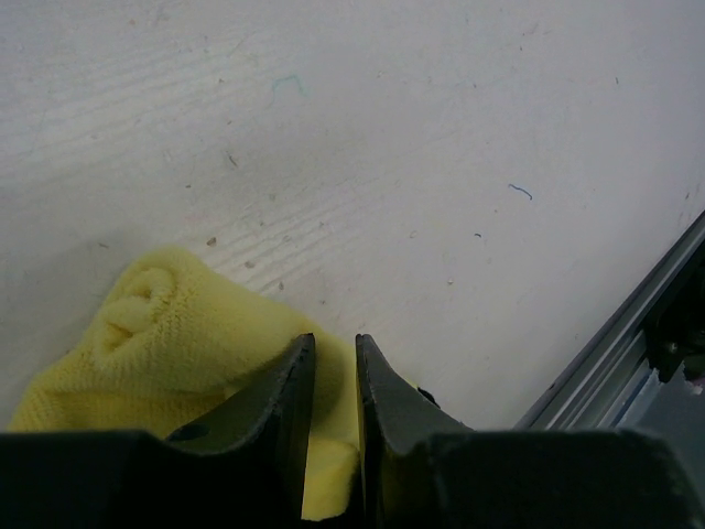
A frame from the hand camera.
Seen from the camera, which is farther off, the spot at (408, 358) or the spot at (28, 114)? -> the spot at (408, 358)
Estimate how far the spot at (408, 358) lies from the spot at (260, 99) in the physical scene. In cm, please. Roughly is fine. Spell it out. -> thirteen centimetres
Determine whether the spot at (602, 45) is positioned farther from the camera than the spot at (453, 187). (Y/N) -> Y
